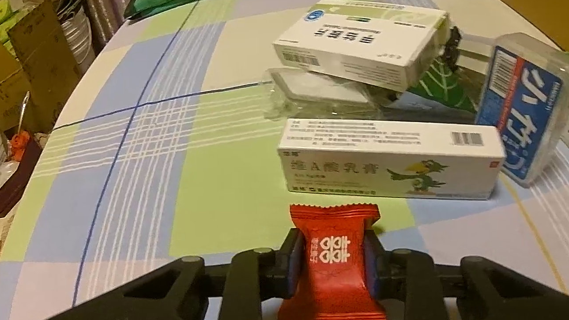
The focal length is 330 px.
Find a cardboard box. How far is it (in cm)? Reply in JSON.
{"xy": [392, 159], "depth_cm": 17.3}
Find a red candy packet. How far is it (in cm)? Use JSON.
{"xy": [333, 296], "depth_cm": 12.2}
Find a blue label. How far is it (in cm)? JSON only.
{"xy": [519, 99], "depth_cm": 16.6}
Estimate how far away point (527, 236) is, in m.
0.167
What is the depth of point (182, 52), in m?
0.356
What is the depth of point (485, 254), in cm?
16.3
